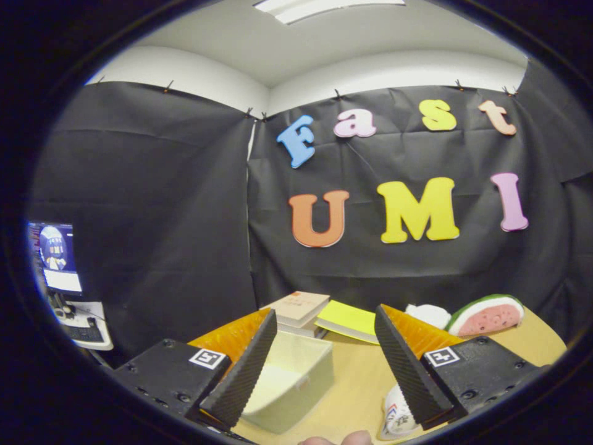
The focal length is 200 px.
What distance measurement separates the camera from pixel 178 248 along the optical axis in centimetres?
87.5

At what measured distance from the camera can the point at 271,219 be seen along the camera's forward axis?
44.15 inches

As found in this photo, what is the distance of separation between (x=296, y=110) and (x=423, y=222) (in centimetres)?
116.9

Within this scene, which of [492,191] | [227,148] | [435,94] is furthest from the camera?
[227,148]

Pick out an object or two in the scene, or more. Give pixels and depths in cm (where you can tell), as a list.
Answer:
- yellow-green notebook [348, 321]: 53.0 cm
- white shoe [397, 417]
- table [360, 377]
- watermelon-slice toy [487, 315]
- cream storage box [294, 382]

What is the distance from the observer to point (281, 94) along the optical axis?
1814 millimetres

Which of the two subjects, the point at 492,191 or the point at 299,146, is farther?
the point at 299,146

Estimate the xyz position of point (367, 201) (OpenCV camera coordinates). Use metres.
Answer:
(0.322, -0.111, 0.870)

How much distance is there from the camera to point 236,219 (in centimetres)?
115.1

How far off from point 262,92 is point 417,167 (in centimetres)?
217.7

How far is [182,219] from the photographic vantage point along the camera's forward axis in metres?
0.918

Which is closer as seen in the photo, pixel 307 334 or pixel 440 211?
pixel 307 334

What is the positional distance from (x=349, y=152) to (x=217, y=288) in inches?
42.58

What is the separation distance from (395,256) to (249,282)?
82.4 centimetres

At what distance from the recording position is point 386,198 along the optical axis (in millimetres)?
824

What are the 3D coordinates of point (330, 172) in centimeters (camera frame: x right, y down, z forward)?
(16.9, -29.7, 99.5)

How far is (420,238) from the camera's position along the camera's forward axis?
0.726 meters

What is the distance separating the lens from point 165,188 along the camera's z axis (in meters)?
0.860
